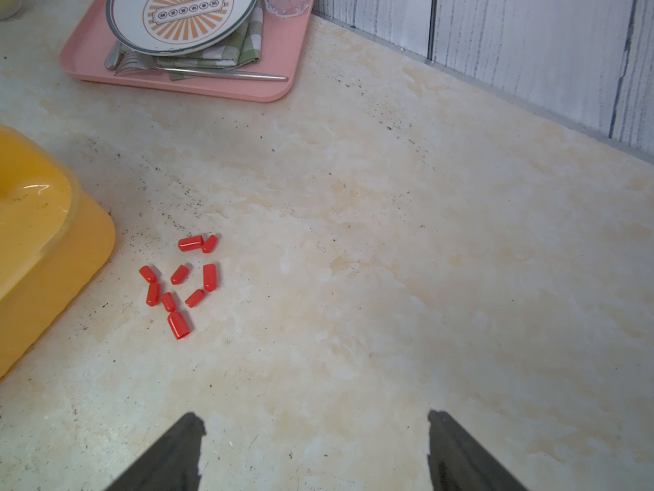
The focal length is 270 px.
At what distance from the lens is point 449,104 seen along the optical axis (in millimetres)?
348

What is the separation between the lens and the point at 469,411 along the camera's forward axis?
0.226 m

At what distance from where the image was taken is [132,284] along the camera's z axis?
0.258 m

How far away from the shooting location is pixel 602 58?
30.3 cm

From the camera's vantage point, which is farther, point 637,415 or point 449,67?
point 449,67

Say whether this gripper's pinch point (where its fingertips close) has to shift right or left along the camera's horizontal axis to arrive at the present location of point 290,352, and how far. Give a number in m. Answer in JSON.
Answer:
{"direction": "left", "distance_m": 0.030}

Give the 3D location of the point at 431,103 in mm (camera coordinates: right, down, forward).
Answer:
(127, -160, 348)

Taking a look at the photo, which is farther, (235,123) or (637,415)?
(235,123)

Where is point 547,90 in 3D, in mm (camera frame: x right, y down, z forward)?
(260, -170, 343)

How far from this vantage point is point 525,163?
318mm

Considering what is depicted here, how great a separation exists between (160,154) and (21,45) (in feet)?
0.926

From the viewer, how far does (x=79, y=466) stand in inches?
8.04

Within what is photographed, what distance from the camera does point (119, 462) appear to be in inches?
8.11

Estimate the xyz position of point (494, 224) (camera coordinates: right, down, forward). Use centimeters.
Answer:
(17.1, -1.9, 28.9)

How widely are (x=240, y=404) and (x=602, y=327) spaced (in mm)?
327

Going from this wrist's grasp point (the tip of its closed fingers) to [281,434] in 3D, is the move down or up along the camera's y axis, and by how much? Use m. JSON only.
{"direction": "down", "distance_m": 0.089}

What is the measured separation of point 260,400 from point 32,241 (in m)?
0.275

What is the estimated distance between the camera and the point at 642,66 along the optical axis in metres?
0.292

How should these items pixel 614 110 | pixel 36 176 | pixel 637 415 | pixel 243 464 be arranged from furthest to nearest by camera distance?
pixel 614 110, pixel 36 176, pixel 637 415, pixel 243 464

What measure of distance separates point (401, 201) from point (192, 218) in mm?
220

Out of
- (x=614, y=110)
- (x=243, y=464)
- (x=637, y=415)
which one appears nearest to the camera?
(x=243, y=464)

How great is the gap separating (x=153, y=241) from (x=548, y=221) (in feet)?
1.328

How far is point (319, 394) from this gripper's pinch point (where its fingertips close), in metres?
0.149

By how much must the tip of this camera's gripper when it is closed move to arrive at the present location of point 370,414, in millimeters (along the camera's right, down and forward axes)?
(38, 76, 130)

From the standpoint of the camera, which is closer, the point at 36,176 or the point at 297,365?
the point at 297,365

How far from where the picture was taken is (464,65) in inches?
14.59

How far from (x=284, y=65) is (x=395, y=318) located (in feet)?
1.044
